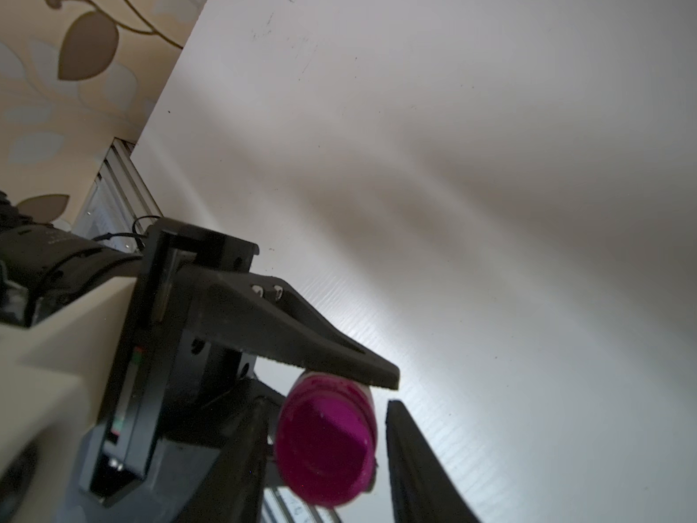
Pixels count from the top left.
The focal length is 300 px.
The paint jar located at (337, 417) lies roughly 6 mm from the fingertips.
